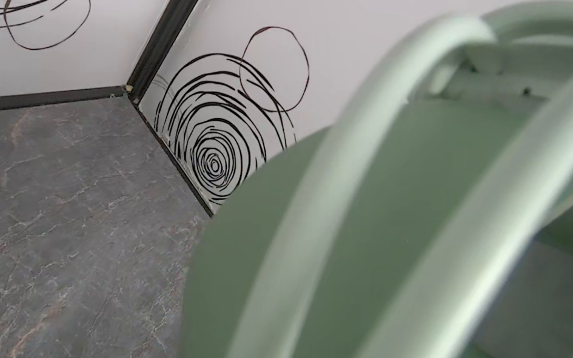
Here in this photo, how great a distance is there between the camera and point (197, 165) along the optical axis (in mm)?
718

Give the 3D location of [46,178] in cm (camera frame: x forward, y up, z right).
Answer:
(47.8, 0.0, -31.3)

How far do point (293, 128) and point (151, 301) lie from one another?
30.2 centimetres

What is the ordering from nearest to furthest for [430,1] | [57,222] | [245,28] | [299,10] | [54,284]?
[54,284] → [57,222] → [430,1] → [299,10] → [245,28]

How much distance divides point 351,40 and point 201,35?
0.830ft

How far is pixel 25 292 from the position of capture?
0.388 metres

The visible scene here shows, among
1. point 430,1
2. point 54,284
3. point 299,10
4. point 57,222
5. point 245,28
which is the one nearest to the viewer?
point 54,284

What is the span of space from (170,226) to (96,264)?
0.438ft

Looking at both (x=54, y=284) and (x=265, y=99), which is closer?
(x=54, y=284)

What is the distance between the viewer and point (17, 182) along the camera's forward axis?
1.464 ft

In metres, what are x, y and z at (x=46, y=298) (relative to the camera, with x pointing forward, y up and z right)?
(0.401, -0.122, -0.258)

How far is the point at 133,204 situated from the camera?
21.78 inches

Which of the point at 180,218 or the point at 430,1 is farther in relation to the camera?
the point at 180,218

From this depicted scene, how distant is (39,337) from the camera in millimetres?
377

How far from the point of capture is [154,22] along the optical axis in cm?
64.8

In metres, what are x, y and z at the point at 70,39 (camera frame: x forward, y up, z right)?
(0.541, 0.195, -0.322)

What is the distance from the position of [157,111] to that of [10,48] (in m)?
0.296

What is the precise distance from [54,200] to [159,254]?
0.154m

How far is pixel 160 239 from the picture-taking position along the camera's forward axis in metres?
0.552

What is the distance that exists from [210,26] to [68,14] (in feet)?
0.742

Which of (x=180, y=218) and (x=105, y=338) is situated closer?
(x=105, y=338)

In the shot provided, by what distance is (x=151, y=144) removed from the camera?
25.57 inches

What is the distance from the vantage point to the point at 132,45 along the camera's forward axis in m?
0.653
